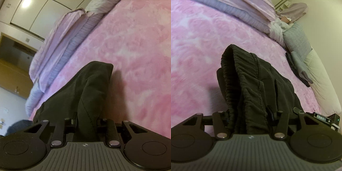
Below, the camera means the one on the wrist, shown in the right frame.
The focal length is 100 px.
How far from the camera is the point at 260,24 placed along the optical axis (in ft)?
2.018

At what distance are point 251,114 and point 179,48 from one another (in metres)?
0.245

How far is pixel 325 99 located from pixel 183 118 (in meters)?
1.199

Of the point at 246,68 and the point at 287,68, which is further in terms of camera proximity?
the point at 287,68

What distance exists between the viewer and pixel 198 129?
60 mm

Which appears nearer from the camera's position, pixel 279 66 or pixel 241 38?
pixel 241 38

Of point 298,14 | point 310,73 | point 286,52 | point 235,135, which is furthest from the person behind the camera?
point 298,14

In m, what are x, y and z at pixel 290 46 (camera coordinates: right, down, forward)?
(0.339, -0.378, 0.892)

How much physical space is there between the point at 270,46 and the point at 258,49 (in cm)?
21.7

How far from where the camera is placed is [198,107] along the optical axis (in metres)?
0.165

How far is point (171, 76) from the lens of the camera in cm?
14.6

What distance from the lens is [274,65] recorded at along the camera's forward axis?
559 mm

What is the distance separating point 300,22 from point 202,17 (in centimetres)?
171.3

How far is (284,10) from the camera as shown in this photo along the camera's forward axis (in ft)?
5.086

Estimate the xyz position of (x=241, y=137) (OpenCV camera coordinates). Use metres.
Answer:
(-0.010, 0.035, 0.060)

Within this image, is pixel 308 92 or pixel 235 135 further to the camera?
pixel 308 92

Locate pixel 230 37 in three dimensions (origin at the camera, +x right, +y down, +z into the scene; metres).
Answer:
(-0.110, -0.209, 0.384)

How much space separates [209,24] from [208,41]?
0.398 ft

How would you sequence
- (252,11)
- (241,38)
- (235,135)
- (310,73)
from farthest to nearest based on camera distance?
(310,73) → (252,11) → (241,38) → (235,135)

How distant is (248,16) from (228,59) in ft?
1.835

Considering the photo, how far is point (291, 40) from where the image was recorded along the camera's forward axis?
2.809ft

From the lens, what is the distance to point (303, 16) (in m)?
1.340

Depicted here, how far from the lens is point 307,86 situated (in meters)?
0.894
